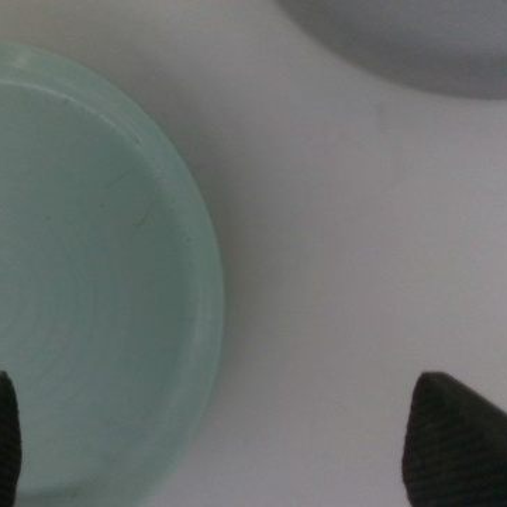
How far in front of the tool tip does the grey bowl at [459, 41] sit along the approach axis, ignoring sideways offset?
~14.4 cm
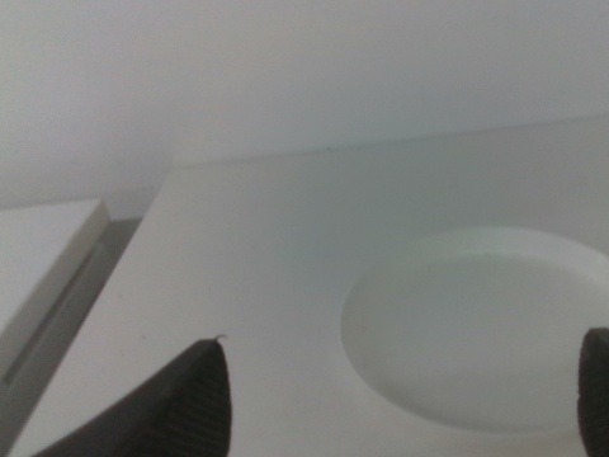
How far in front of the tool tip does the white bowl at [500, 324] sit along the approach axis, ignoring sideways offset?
~20.5 cm
